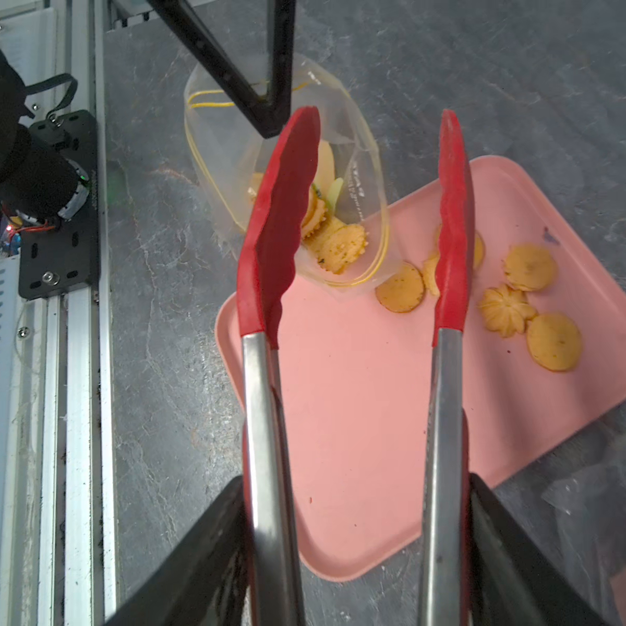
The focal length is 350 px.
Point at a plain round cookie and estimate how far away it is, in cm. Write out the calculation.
Location: (554, 344)
Endpoints: (526, 341), (581, 341)
Size in pixels = 581 - 526 = 55 px
Actual size ≈ 4.2 cm
Depth = focal length * actual size / size in pixels = 350 * 4.2 / 55 = 26.7 cm
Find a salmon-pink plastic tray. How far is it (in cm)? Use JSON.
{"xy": [352, 350], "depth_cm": 29.0}
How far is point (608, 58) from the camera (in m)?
0.367
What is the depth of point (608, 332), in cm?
28.1
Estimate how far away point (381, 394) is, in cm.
27.9
